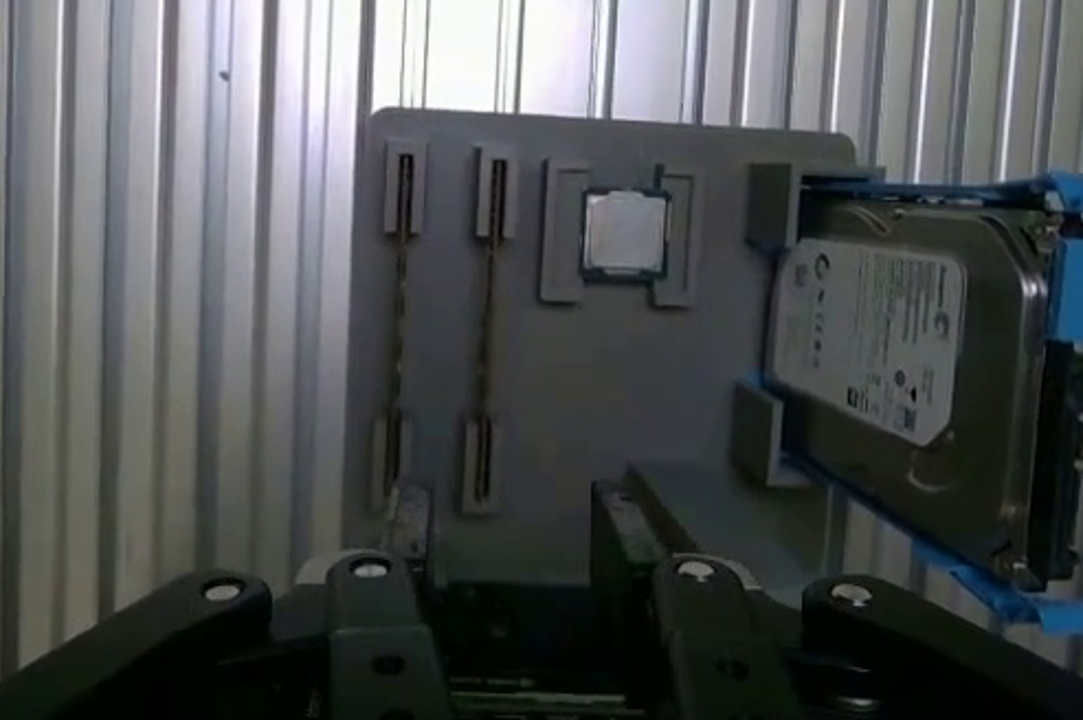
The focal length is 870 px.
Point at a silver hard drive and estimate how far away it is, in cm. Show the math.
Location: (901, 336)
Opposite edges: (914, 529), (946, 206)
Span in pixels = sqrt((946 - 914)**2 + (529 - 206)**2) = 325 px
True span ~ 9.9 cm
Distance = focal length * true span / span in pixels = 870 * 9.9 / 325 = 26.5 cm
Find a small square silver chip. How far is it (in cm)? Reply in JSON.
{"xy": [627, 229], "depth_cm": 34.8}
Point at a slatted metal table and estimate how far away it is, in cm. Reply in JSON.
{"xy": [80, 251], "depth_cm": 35.3}
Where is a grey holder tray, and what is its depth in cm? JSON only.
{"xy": [627, 402], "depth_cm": 36.4}
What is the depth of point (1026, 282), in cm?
22.3
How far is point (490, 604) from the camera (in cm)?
33.2
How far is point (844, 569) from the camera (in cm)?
38.6
